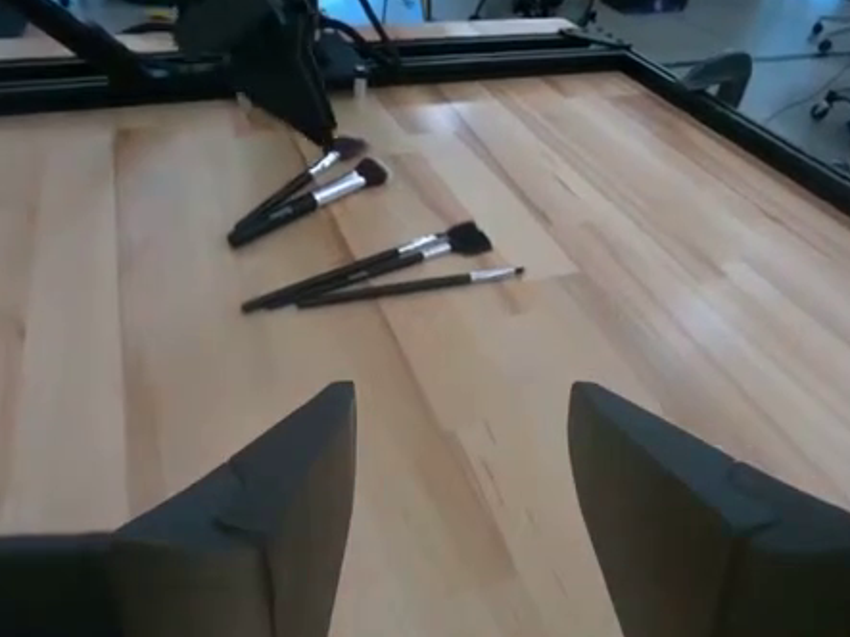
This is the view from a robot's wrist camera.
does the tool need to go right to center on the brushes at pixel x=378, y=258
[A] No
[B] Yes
A

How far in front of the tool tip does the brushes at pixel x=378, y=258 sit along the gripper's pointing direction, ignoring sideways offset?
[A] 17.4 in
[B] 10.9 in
B

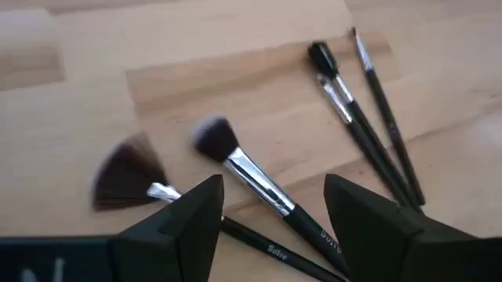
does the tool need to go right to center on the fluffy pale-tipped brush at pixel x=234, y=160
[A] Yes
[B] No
B

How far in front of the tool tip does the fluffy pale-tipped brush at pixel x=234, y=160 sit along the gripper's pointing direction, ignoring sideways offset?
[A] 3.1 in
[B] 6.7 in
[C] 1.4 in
C

